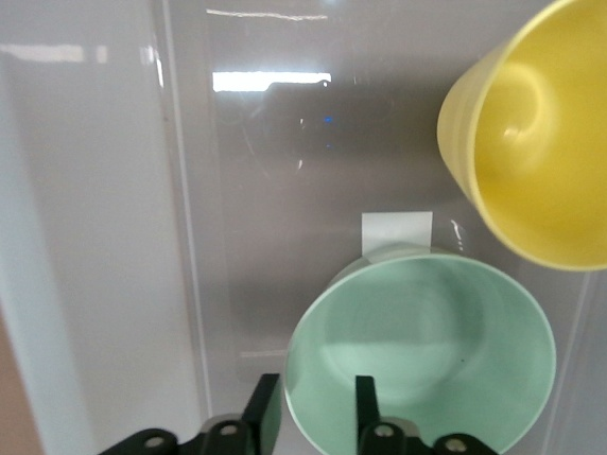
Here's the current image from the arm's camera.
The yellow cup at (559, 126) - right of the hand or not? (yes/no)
yes

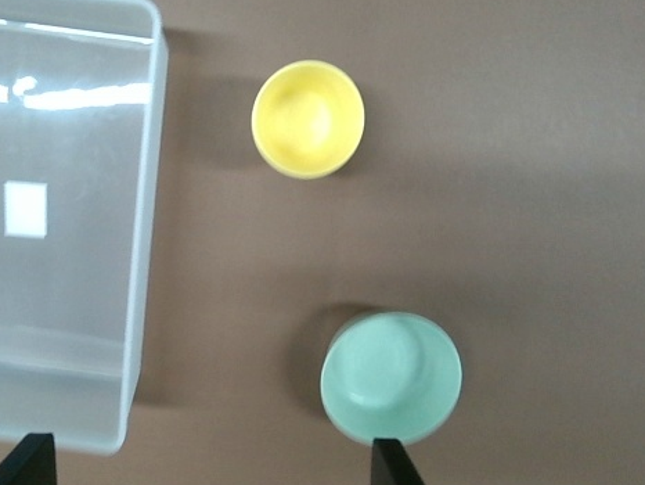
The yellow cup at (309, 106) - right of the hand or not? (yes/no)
yes

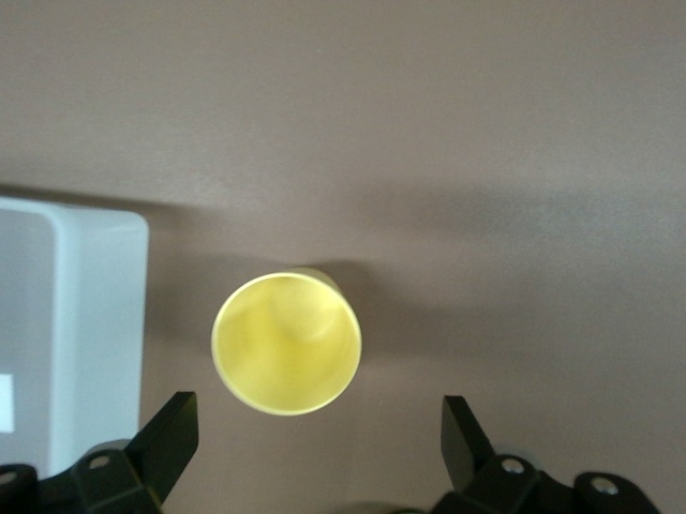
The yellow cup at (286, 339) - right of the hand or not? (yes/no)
no

